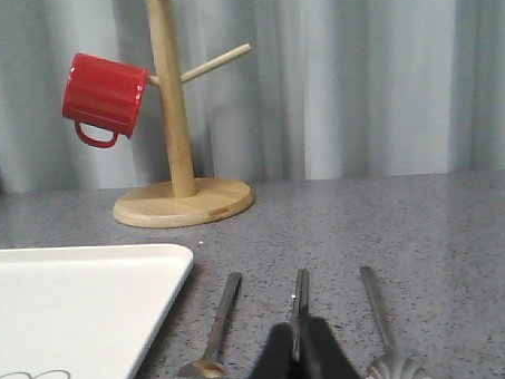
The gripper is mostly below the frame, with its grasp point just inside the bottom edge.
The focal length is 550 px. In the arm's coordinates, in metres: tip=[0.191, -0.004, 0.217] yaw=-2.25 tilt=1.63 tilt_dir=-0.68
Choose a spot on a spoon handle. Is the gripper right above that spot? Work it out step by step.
Spoon handle: at (368, 279)
Spot straight below the gripper: below the picture
Gap right in the picture: about 0.044 m
Gap up in the picture: about 0.268 m
Picture right, in the arm's axes = (cos(yaw), sin(yaw)) = (cos(-2.25), sin(-2.25)) = (-0.628, -0.778)
Picture up, in the arm's axes = (-sin(yaw), cos(yaw)) = (0.778, -0.628)
Move = gap right * picture right + gap up * picture up = 0.044 * (-0.628, -0.778) + 0.268 * (0.778, -0.628) = (0.181, -0.203) m
Target = tip + move = (0.191, -0.004) + (0.181, -0.203) = (0.372, -0.207) m
Length of the move = sqrt(0.181^2 + (-0.203)^2) = 0.272 m
Lined up (within 0.02 m)? 0.272 >= 0.02, so no
